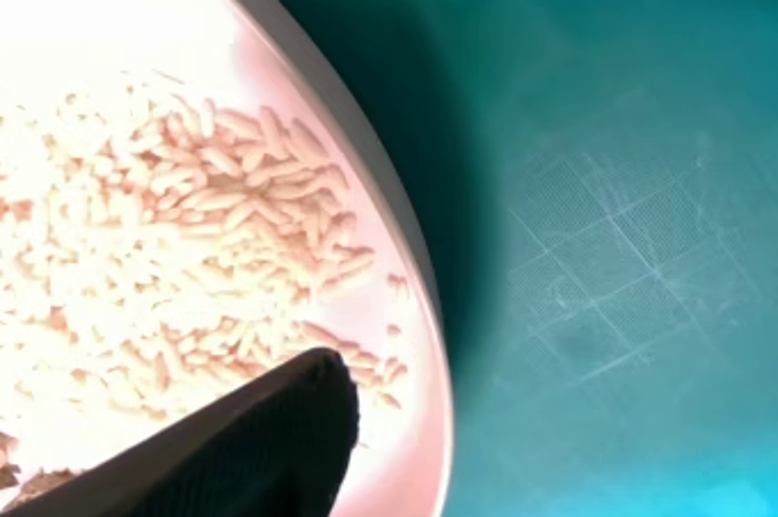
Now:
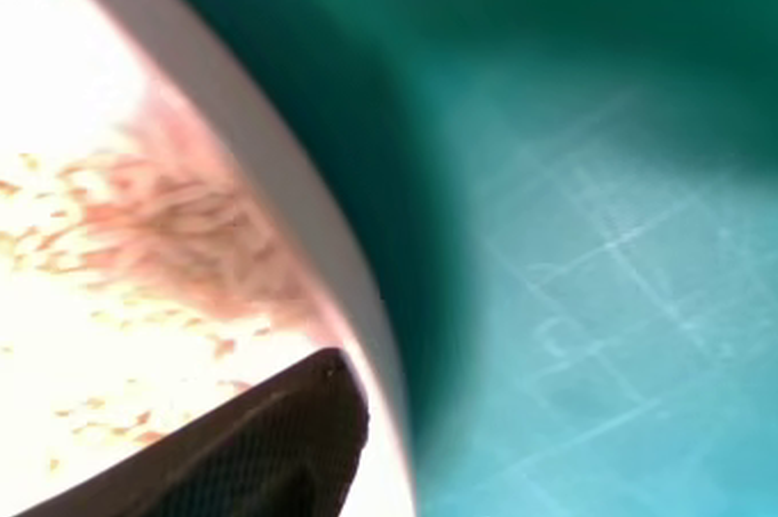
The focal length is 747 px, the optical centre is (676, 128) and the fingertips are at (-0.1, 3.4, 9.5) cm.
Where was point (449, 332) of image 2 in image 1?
[479, 285]
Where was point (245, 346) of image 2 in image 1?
[317, 293]
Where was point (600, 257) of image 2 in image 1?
[601, 226]
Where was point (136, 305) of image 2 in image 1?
[239, 255]
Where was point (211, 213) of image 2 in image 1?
[302, 180]
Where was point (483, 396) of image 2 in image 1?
[503, 341]
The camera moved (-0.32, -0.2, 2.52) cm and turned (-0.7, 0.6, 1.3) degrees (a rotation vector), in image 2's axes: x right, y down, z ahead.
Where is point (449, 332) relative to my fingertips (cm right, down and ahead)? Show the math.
Match in image 1: (479, 285)
Lens distortion: small
With the camera's turn undone = (479, 285) rotated by (0.7, -0.6, -1.3) degrees = (475, 280)
Parallax in y = 280 - 332 = -52 px
Pixels from centre = 280 - 128 = 152 px
Depth = (focal length * move down - pixels from centre * move ahead) / parallax = (747 * (-0.2) - 152 * 2.52) / (-52) = (-149.4 - 383.04) / (-52) = -532.44 / (-52) = 10.2 cm
Right of the camera = (x - centre x) * depth / focal length = (449 - 676) * 10.2 / 747 = -3.1 cm
Down from the camera = (y - centre y) * depth / focal length = (332 - 128) * 10.2 / 747 = 2.8 cm
Offset = (right, down, depth) - fingertips = (-3.1, 2.8, 10.2) - (-0.1, 3.4, 9.5) = (-3.0, -0.6, 0.7) cm
Between the fingers? maybe
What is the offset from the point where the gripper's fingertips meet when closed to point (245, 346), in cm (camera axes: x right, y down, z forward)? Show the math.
Match in image 1: (317, 293)
Lens distortion: small
With the camera's turn undone = (317, 293) rotated by (0.7, -0.6, -1.3) degrees = (312, 292)
Parallax in x = 312 - 245 = 67 px
Pixels from centre = 312 - 676 = -364 px
Depth = (focal length * move right - pixels from centre * move ahead) / parallax = (747 * (-0.32) - (-364) * 2.52) / 67 = (-239.04 - (-917.28)) / 67 = 678.24 / 67 = 10.1 cm
Right of the camera = (x - centre x) * depth / focal length = (245 - 676) * 10.1 / 747 = -5.8 cm
Down from the camera = (y - centre y) * depth / focal length = (346 - 128) * 10.1 / 747 = 2.9 cm
Offset = (right, down, depth) - fingertips = (-5.8, 2.9, 10.1) - (-0.1, 3.4, 9.5) = (-5.7, -0.5, 0.6) cm
Between the fingers? no
